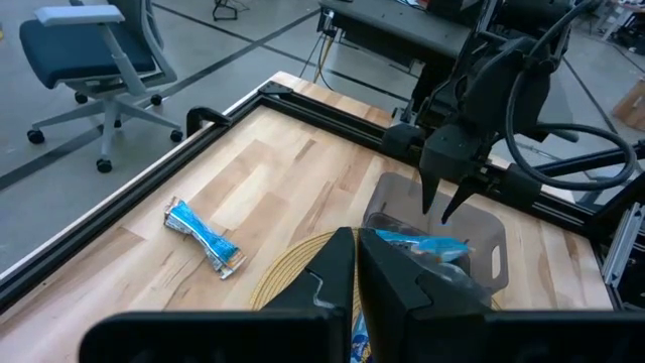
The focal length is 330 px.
what is distance of point 403,136 to the camera
Give it in mm.
416
Give me the range from the camera to point 27,163. Give it in mm.
1480
Estimate the extra distance from the camera to point 205,61 compared with point 370,18. Give it in mm.
1641
Tell me the distance from the viewpoint to point 247,77. Give it in mm.
2497
I'd like the distance from the camera to point 484,81. Give it in mm.
281
Check whether the distance from the camera to point 575,160 is below 430 mm. (yes/no)
no
